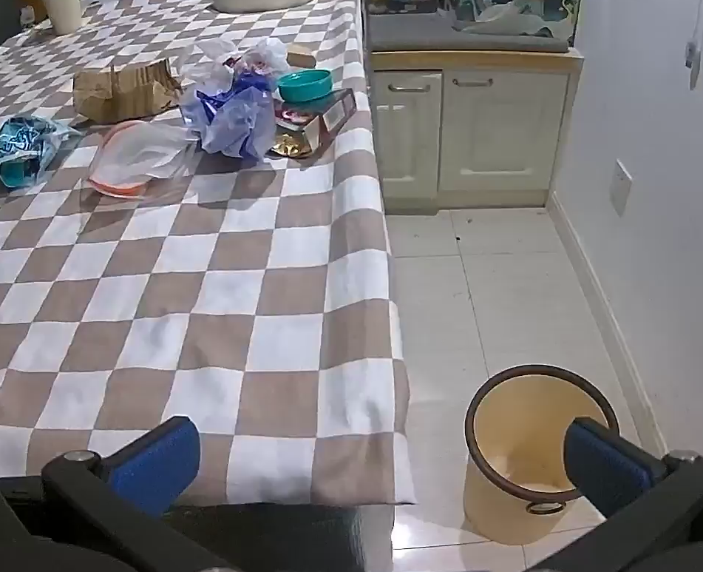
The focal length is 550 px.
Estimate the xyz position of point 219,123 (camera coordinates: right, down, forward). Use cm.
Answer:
(-9.7, -11.7, 38.1)

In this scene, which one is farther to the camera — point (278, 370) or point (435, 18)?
point (435, 18)

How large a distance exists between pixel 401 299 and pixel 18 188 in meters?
1.026

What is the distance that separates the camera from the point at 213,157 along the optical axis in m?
0.446

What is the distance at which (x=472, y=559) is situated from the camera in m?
0.886

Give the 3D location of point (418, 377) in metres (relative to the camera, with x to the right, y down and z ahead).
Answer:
(0.146, 0.199, 1.191)

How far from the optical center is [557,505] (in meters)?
0.728

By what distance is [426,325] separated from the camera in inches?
51.10

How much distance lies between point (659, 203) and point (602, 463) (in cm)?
102.6

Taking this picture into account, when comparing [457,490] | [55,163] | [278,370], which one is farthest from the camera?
[457,490]

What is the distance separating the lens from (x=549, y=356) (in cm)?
120.9

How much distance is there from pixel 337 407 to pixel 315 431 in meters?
0.016

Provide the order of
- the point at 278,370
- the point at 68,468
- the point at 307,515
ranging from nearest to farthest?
1. the point at 68,468
2. the point at 307,515
3. the point at 278,370

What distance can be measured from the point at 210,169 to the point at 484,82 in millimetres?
1084

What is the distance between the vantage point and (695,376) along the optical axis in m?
0.839

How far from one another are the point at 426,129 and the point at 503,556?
1050 mm

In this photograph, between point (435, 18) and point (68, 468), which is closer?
point (68, 468)

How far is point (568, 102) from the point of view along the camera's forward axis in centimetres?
135.7

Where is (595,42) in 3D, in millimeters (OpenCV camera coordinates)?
(586, -597, 1155)

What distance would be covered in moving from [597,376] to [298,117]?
39.43 inches

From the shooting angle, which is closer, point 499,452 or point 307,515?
point 307,515

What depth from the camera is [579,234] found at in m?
1.384

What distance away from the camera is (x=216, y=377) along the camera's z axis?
0.274 m
